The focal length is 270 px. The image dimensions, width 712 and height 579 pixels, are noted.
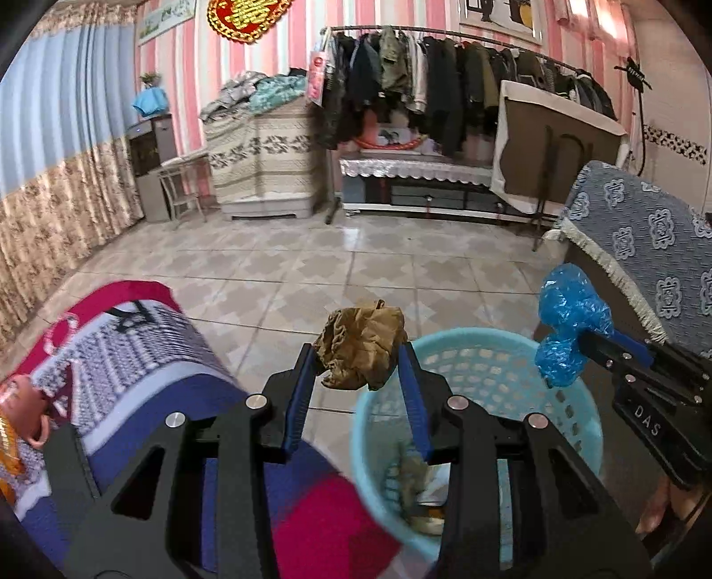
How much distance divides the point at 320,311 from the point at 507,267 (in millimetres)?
1004

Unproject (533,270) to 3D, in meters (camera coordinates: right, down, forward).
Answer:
(0.985, -0.073, 1.301)

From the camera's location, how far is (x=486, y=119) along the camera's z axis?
141.6cm

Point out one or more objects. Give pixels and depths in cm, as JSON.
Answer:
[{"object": "light blue perforated basket", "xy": [485, 370], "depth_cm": 30.5}, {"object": "bed", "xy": [147, 382], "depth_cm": 20.8}, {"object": "tiled floor", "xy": [311, 267], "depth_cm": 135.3}, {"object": "crumpled brown paper wad", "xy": [360, 346], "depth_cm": 11.5}]

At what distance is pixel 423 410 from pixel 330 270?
1.26 metres

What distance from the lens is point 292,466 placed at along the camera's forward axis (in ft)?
0.58

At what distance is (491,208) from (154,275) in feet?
7.44

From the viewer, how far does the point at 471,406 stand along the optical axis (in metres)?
0.07

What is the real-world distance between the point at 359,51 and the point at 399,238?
3.869ft

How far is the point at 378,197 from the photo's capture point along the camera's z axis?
70.80 inches

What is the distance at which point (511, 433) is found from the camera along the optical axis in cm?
6.1

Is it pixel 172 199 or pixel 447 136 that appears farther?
pixel 172 199

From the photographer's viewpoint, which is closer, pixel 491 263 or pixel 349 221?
pixel 491 263

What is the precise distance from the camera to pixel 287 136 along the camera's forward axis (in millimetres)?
1525

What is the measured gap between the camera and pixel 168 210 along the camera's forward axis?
6.792 feet

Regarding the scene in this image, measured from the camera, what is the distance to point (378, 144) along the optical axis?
1882 mm

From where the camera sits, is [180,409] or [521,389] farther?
[521,389]

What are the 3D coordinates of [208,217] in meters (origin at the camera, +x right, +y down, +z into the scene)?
(-1.243, -0.557, 2.038)
